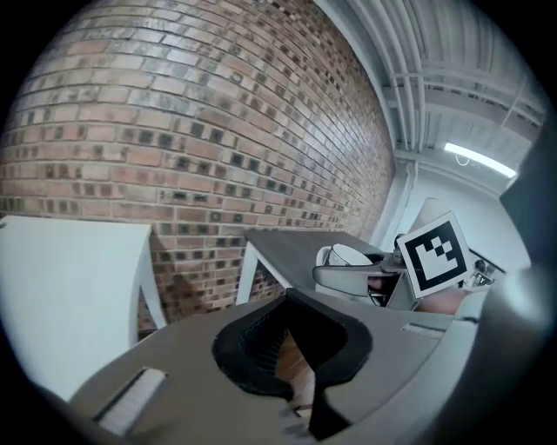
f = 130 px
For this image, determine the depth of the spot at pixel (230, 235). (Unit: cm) About 57.9 cm.
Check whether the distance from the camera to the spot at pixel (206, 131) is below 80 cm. Yes.
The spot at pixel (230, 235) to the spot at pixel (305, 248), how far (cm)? Close to 35.8 cm.
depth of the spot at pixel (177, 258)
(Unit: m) Its depth is about 0.454 m.
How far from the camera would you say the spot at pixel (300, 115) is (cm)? 54.1 cm from the camera.
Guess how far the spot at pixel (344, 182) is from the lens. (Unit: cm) 102.4 cm.
